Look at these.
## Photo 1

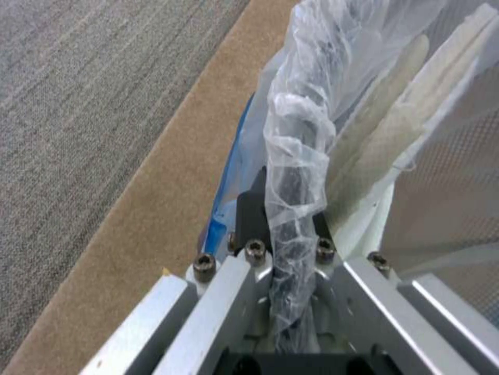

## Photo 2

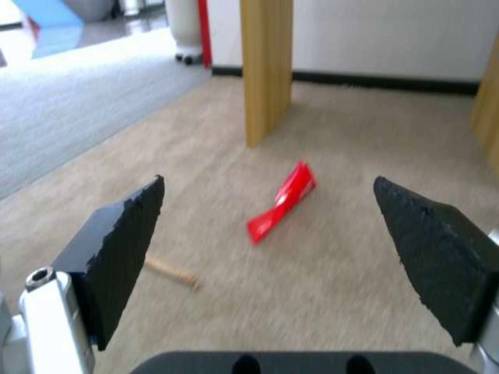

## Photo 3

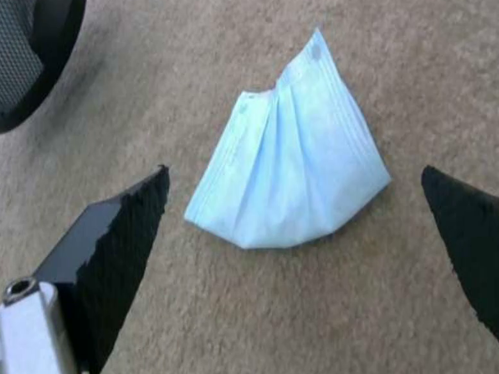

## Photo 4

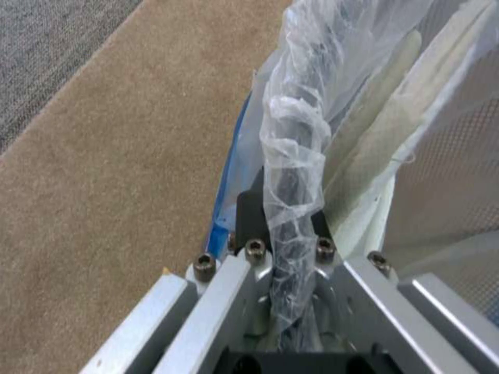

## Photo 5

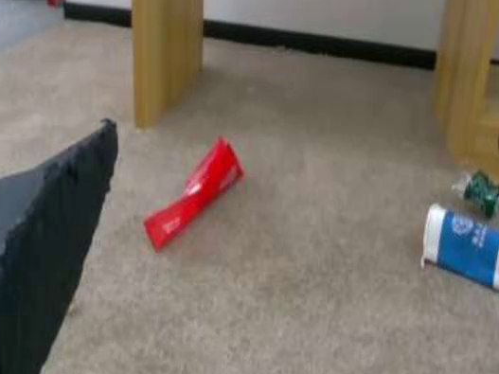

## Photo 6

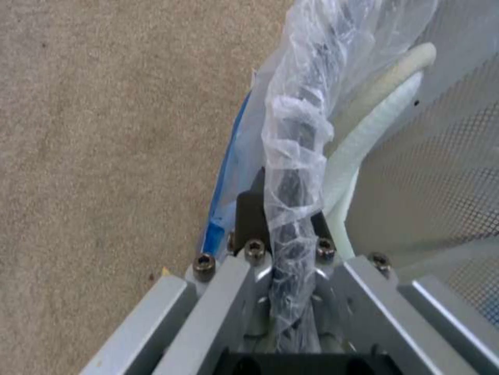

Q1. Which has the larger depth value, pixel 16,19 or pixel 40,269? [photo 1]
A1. pixel 16,19

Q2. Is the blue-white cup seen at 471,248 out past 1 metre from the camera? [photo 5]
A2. nope

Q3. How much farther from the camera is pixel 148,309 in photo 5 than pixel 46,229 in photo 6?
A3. 0.326 metres

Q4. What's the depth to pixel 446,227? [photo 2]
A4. 0.081 metres

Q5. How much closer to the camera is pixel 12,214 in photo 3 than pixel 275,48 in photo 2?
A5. 0.502 metres

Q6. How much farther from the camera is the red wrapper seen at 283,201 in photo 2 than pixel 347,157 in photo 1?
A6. 0.409 metres

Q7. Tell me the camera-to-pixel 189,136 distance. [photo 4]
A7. 0.394 metres

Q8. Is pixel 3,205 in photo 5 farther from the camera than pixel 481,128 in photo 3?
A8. nope

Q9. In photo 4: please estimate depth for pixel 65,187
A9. 0.336 metres

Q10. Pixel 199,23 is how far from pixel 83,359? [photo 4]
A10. 0.426 metres

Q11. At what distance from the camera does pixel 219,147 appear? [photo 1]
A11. 0.488 metres

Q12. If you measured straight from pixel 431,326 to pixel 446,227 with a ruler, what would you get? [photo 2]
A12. 0.396 metres

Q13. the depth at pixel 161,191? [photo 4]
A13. 0.360 metres

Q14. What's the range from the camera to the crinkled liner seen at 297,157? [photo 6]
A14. 0.103 metres

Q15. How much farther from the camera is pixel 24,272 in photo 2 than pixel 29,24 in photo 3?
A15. 0.186 metres

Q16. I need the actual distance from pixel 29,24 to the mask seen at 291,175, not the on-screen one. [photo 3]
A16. 0.318 metres

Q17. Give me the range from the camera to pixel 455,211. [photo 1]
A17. 0.189 metres

